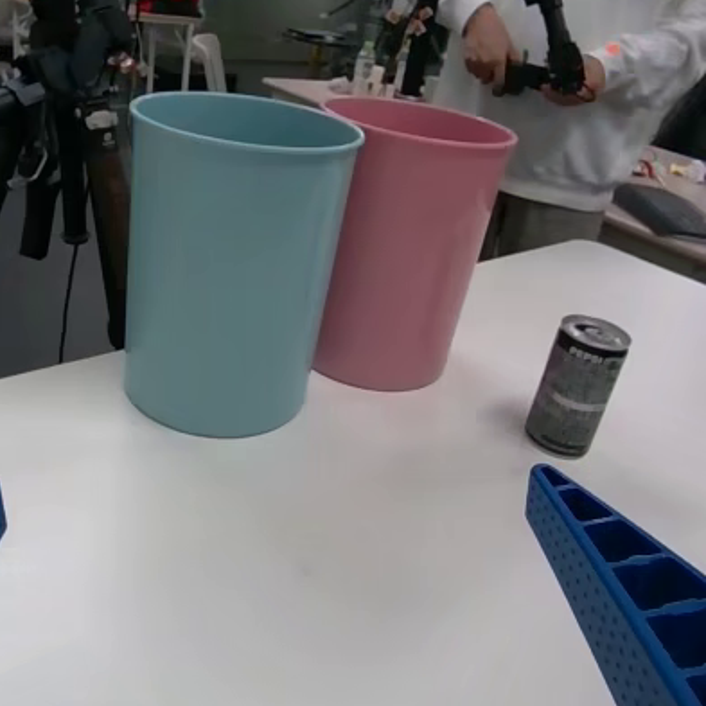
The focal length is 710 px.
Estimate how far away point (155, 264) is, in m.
0.439
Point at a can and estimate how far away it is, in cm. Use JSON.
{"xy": [581, 370], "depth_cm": 50.3}
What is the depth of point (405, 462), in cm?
49.4
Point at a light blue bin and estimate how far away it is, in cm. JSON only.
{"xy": [234, 236], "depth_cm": 41.4}
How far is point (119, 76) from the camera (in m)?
0.640
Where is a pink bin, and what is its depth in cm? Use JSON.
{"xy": [419, 203], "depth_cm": 50.2}
